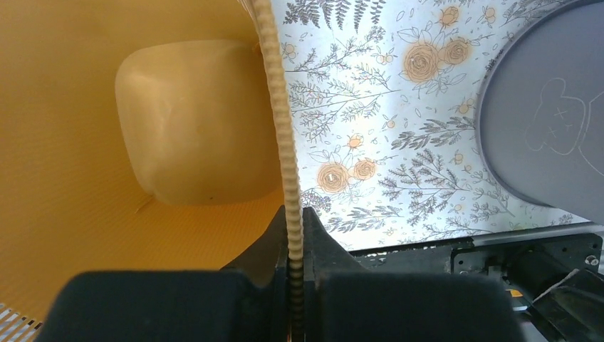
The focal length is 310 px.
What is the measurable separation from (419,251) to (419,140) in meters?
0.158

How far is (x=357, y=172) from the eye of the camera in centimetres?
39.3

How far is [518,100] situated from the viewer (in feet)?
1.051

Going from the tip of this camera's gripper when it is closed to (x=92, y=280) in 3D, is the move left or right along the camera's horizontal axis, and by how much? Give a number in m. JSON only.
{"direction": "left", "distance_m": 0.021}

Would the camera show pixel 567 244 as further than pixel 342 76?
Yes

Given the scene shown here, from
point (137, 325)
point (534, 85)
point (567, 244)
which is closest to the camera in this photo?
point (137, 325)

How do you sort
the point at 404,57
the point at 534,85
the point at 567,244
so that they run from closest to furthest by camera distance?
1. the point at 534,85
2. the point at 404,57
3. the point at 567,244

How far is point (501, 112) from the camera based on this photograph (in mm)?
346

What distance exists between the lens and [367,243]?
423 mm

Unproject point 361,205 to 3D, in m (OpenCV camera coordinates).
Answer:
(0.077, 0.041, 0.406)

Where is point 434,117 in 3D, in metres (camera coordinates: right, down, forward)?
(0.160, -0.070, 0.373)

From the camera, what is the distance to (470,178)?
1.299ft

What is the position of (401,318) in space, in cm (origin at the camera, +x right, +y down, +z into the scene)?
(1.0, 1.5, 3.1)

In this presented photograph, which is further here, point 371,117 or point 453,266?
point 453,266

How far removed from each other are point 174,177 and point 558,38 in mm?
390

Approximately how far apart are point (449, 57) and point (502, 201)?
20.5cm

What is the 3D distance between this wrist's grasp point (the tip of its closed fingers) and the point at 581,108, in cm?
26.3

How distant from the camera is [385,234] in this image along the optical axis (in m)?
0.418

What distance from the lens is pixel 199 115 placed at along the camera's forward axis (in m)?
0.254

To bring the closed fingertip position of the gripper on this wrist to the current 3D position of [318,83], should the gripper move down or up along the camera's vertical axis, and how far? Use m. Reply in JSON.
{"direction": "up", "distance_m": 0.126}

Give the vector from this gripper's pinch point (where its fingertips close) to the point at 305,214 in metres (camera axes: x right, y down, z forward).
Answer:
(0.003, -0.001, -0.016)

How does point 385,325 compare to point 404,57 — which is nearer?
point 385,325

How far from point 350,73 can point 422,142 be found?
124mm

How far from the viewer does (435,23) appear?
34.2 cm

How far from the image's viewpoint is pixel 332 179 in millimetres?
395

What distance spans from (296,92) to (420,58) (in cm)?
14.9

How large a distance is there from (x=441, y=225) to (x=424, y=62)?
0.214 m
